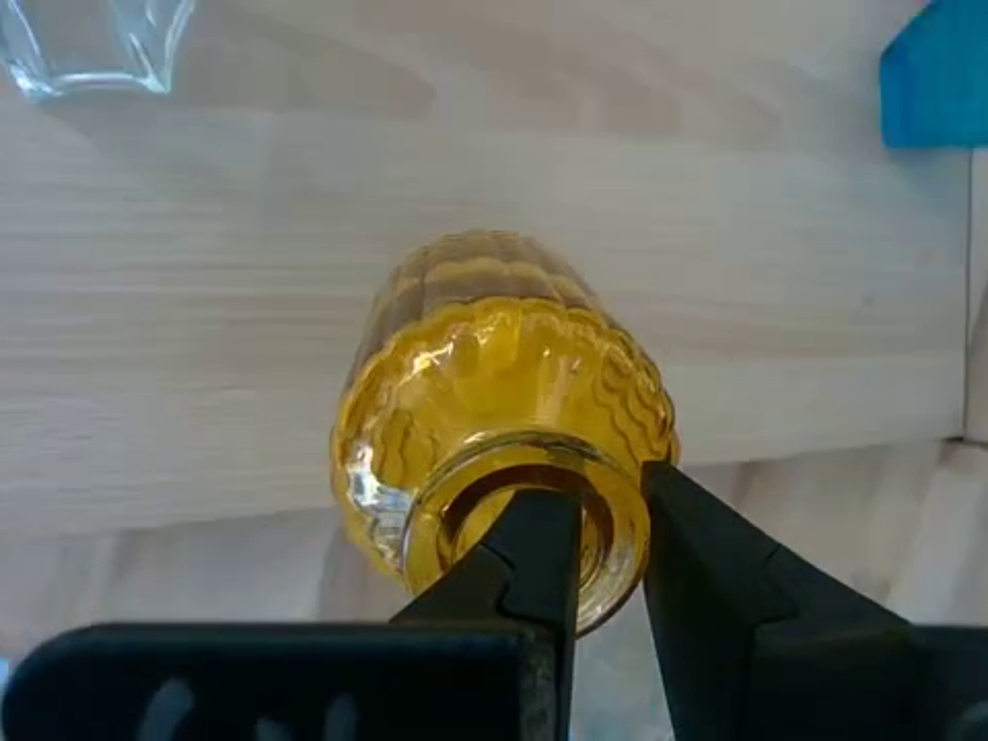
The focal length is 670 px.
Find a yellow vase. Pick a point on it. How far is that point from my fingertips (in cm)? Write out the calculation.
Where the fingertips would meet: at (618, 492), depth ~ 11.0 cm
Yellow vase: at (503, 398), depth ~ 10.1 cm
Forward = object depth - fingertip depth = 10.1 - 11.0 = -0.9 cm
Right of the fingertips ~ -1.8 cm
Down from the fingertips ~ -1.6 cm
Distance = sqrt(forward**2 + right**2 + down**2) = sqrt((-0.9)**2 + (-1.8)**2 + (-1.6)**2) = 2.6 cm
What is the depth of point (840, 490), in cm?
35.6
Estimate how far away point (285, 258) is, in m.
0.21
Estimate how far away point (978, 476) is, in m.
0.40
